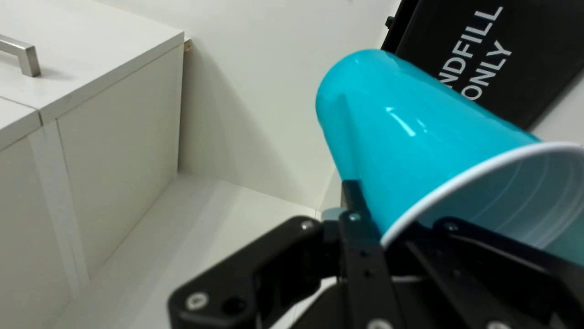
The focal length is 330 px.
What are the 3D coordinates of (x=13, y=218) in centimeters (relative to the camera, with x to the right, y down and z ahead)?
(-29.1, 5.4, 34.7)

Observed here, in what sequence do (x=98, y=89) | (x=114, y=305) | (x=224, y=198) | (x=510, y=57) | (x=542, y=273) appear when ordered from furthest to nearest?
1. (x=224, y=198)
2. (x=114, y=305)
3. (x=98, y=89)
4. (x=510, y=57)
5. (x=542, y=273)

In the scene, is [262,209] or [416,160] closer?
[416,160]

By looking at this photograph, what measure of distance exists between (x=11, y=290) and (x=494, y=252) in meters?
0.483

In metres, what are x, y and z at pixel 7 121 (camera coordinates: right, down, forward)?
(-0.261, -0.041, 0.305)

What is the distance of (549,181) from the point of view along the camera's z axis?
0.143 metres

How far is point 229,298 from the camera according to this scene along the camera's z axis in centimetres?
8.6

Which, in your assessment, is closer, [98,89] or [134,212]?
[98,89]

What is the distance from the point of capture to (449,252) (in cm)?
9.8

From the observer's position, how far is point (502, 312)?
7.3cm

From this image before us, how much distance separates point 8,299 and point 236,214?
40.9 centimetres

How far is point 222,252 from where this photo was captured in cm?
64.9

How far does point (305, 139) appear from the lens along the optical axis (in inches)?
27.57

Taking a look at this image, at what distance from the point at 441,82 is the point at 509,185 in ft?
0.666

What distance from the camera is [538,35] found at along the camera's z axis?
0.288 meters

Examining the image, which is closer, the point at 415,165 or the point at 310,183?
the point at 415,165

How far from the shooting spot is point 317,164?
0.730 metres

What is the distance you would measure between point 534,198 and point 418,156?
73 mm

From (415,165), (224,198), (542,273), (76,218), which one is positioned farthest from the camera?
(224,198)

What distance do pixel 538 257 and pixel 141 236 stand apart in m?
0.654

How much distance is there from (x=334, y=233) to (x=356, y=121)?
5.8cm

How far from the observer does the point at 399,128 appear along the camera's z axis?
0.442ft

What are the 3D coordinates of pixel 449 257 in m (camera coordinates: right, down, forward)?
(0.045, 0.026, 0.096)
